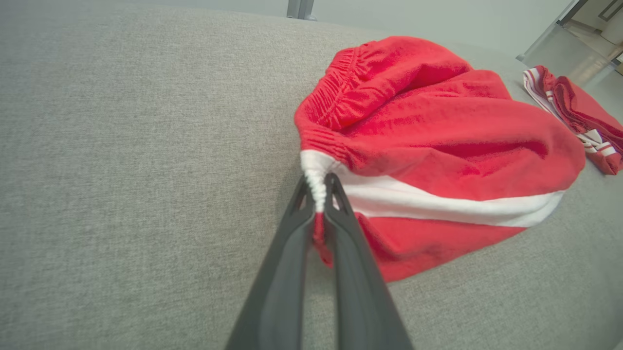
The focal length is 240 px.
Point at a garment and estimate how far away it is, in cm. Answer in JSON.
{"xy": [455, 161], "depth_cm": 15.8}
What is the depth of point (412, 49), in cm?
18.6
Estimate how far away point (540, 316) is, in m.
0.168
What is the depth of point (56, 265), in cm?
11.1
